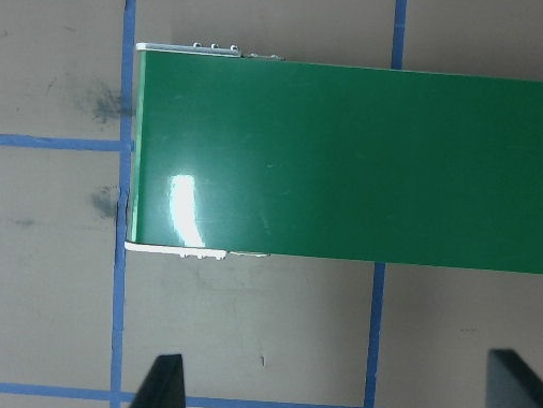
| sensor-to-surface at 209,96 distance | 381 millimeters |
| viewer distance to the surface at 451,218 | 381 millimeters |
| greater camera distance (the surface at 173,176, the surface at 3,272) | The surface at 3,272 |
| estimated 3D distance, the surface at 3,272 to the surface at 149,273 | 137 millimeters |
